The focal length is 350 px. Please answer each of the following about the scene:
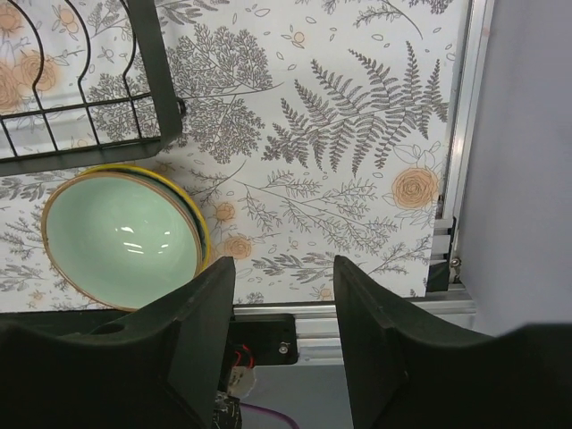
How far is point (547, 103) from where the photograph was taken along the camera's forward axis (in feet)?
0.764

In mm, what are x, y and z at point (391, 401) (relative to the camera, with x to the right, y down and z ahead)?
(20, 36, 68)

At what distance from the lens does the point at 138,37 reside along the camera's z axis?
0.212 metres

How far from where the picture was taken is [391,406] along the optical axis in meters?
0.068

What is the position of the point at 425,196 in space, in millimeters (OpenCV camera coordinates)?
(126, -20, 316)

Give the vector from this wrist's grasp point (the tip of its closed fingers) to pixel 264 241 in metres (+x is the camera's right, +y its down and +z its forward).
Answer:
(-0.020, 0.003, 0.193)

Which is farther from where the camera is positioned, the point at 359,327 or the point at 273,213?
the point at 273,213

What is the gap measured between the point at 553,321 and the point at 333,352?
0.225m

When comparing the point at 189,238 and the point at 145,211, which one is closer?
the point at 189,238

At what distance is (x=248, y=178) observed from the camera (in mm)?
313

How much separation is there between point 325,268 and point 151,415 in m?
0.295

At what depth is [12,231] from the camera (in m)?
0.344

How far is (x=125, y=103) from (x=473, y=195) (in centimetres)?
33.0

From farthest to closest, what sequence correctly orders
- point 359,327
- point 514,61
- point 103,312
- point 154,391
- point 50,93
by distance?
point 103,312, point 50,93, point 514,61, point 359,327, point 154,391

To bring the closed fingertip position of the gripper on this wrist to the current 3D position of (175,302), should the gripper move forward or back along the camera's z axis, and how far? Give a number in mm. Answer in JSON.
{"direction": "back", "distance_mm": 56}

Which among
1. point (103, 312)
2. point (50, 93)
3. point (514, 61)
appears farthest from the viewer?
point (103, 312)

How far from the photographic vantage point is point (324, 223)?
0.332 meters

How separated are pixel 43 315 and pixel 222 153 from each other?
0.289 m

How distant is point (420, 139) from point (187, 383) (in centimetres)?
27.3

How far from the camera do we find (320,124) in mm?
291

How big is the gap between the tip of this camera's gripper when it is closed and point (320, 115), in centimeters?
17.5

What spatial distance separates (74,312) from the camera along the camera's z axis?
389 millimetres

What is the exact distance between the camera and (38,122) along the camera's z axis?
0.295 metres

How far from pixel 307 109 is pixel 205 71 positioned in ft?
0.281

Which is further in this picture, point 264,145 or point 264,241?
point 264,241

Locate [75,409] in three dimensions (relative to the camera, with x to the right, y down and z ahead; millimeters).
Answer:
(-27, 25, 45)

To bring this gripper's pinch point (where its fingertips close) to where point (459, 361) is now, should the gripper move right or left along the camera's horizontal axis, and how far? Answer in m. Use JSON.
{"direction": "right", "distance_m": 0.024}
